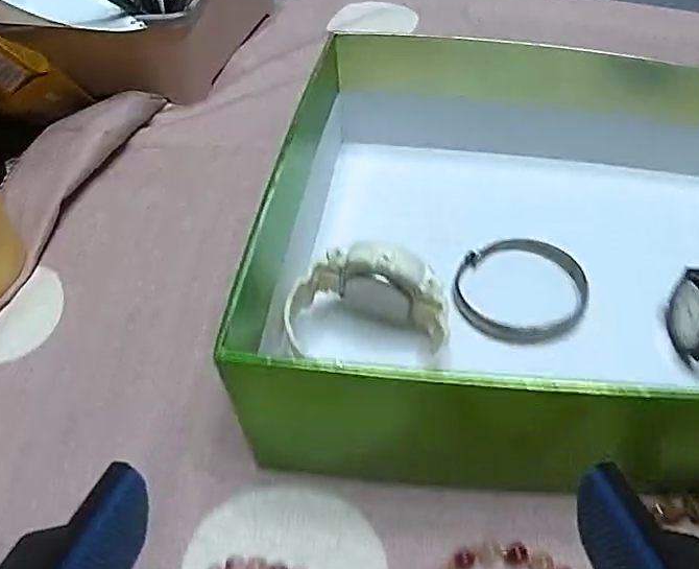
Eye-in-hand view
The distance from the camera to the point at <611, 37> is 45.3cm.
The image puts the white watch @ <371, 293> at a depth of 25.8cm.
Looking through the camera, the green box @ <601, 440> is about 18.5cm away.
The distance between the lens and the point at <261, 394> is 19.1cm.
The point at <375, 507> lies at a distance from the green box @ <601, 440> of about 8.5cm.
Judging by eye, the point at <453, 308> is 27.9cm from the camera.
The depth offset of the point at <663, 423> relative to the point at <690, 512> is -3.1cm.
